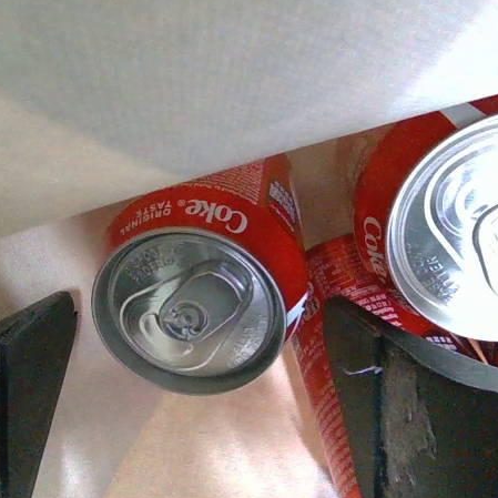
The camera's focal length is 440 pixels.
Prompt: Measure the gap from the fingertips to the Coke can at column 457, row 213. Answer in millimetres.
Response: 81 mm.

